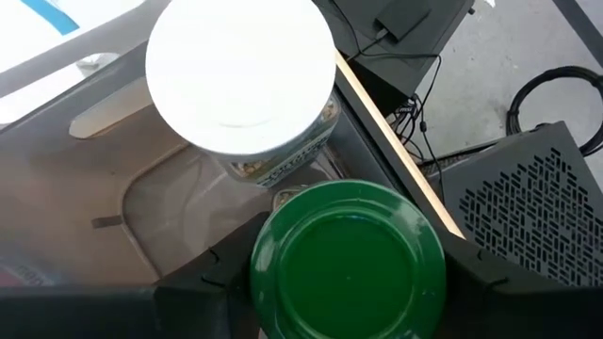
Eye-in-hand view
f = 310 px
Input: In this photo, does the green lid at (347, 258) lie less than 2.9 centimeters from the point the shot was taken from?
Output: No.
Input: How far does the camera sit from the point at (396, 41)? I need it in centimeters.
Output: 56.4 centimeters.
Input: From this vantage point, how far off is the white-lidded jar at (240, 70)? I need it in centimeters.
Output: 6.7 centimeters.
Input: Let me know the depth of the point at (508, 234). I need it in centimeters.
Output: 46.0 centimeters.
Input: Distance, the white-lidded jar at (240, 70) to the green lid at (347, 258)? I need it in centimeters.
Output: 4.7 centimeters.
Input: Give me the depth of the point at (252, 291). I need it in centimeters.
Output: 6.7 centimeters.
